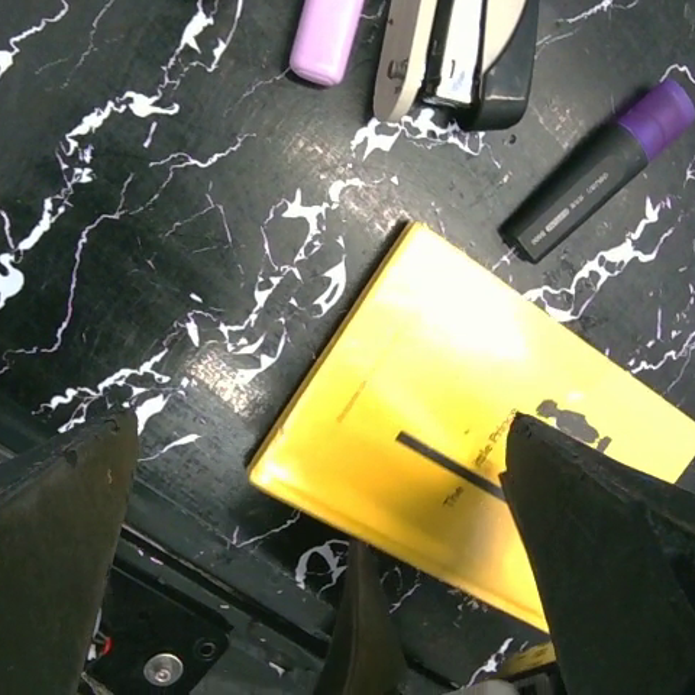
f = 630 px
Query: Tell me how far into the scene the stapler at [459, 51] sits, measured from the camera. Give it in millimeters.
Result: 263 mm
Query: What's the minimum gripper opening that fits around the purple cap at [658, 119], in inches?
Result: 1.3 in
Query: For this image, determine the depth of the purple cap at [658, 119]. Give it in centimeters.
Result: 29.6 cm
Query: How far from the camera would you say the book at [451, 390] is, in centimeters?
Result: 31.6 cm
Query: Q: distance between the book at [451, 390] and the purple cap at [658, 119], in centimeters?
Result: 16.3 cm
